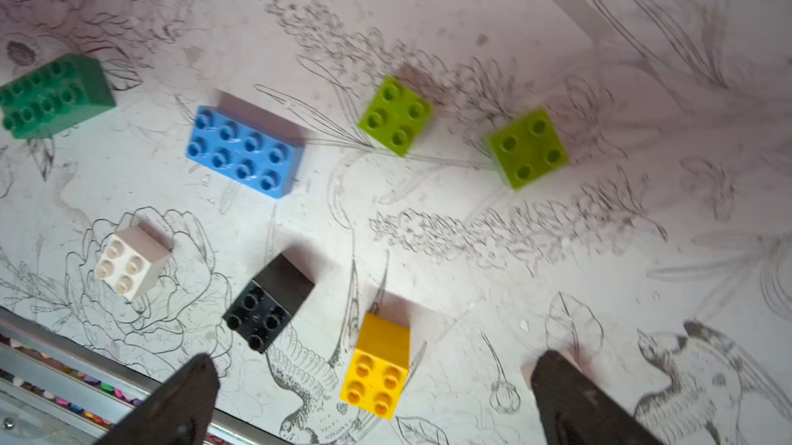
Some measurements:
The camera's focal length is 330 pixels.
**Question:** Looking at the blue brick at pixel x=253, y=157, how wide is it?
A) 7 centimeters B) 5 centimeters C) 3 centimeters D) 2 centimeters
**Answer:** C

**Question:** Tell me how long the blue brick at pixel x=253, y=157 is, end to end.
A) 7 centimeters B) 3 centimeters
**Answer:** A

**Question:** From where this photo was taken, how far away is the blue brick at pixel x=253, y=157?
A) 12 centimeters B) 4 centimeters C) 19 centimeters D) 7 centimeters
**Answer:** C

